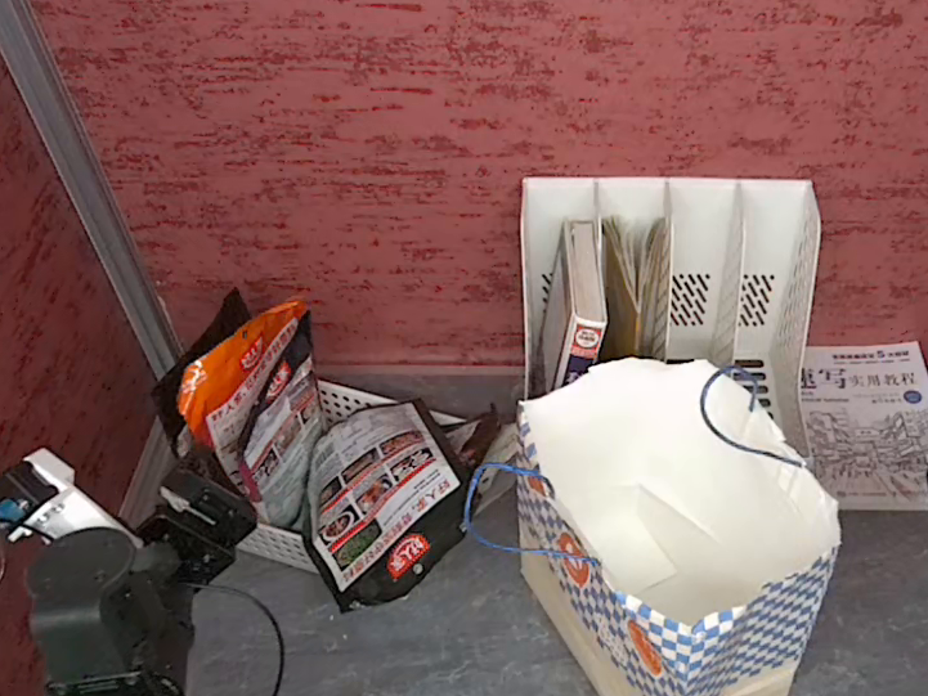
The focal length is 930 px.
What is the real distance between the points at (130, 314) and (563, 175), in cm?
56.8
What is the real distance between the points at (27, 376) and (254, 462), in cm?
24.7
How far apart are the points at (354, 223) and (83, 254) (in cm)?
30.8
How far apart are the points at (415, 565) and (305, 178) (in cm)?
47.4
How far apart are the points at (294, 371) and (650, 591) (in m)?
0.45
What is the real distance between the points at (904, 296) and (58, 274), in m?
0.99
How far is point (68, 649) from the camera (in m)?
0.50
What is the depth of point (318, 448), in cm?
103.5
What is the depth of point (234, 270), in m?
1.15
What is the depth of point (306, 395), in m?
1.01
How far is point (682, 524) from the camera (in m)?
1.01
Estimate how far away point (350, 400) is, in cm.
110.9
